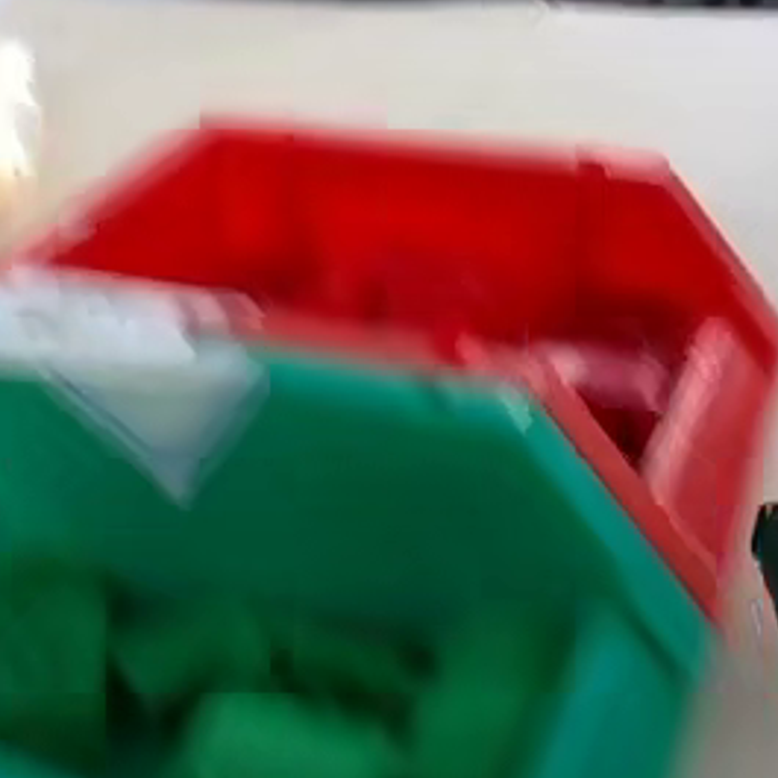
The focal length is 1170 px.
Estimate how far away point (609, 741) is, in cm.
20.5
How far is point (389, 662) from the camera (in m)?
0.240
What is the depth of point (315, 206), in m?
0.357
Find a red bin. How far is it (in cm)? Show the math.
Pixel: (565, 274)
Opposite edges: (167, 147), (764, 423)
Span in pixels = √((764 − 167)² + (423 − 147)²) = 658 px
Actual span ≈ 19.0 cm
Depth = focal length × actual span / span in pixels = 1170 × 19.0 / 658 = 33.8 cm
